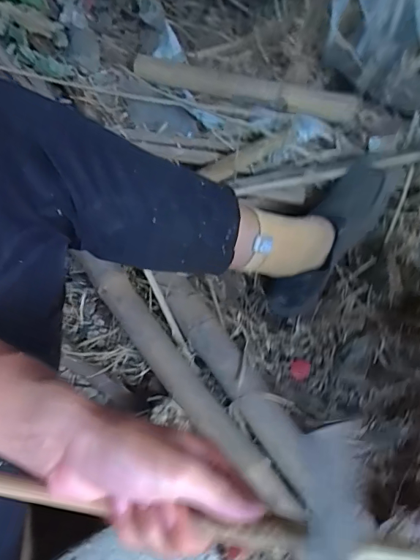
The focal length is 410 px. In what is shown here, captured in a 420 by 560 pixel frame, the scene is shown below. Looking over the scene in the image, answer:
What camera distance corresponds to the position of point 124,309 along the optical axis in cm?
58.9

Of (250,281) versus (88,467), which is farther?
(250,281)

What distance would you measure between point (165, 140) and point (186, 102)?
0.11 metres

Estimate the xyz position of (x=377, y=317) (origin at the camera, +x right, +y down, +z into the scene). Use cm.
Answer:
(24.8, 6.4, 62.4)

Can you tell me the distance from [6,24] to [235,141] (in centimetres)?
50.0

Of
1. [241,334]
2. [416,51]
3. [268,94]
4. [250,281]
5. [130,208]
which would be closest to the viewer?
[130,208]

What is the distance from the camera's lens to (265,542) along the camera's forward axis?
0.20m

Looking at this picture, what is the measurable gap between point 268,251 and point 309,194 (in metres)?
0.20

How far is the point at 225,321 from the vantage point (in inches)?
23.88

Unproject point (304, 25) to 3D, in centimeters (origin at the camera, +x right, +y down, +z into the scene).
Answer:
(16.4, -43.5, 83.8)

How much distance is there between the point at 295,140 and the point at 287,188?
0.466 ft

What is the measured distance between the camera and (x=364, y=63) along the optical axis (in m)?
0.79

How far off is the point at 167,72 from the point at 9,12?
1.057 feet

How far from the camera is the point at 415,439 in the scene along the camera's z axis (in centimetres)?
54.1

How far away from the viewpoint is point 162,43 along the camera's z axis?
0.98m

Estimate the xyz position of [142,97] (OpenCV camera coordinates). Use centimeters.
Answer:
(-12.9, -32.3, 83.1)

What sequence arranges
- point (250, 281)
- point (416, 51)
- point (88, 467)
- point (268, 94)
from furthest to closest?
point (268, 94)
point (416, 51)
point (250, 281)
point (88, 467)

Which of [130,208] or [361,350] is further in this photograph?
[361,350]

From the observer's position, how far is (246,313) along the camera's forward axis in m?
0.63

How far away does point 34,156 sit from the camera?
0.37 meters

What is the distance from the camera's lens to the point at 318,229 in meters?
0.58

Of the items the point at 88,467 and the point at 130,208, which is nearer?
the point at 88,467

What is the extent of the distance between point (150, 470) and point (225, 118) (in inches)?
28.42
